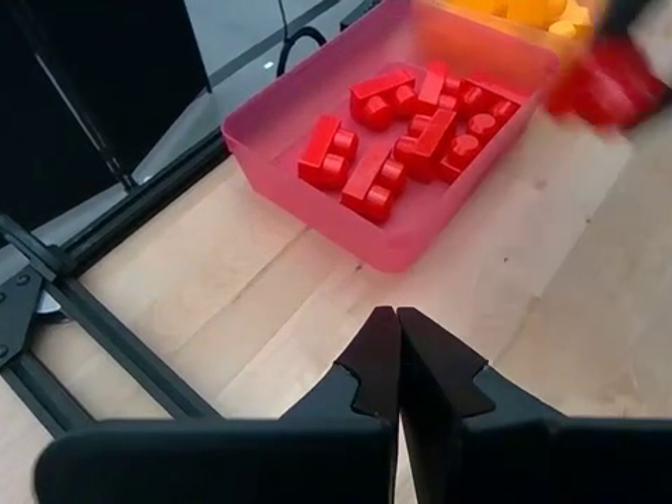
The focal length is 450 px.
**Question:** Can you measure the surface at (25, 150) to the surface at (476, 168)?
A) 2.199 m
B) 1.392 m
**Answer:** B)

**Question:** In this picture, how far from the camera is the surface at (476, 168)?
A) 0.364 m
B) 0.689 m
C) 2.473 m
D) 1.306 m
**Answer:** A)

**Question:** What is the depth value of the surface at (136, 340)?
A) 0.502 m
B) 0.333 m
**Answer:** B)

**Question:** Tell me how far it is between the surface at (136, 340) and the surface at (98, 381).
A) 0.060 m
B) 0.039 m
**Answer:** B)

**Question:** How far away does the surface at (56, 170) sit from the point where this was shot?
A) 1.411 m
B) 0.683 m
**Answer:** A)

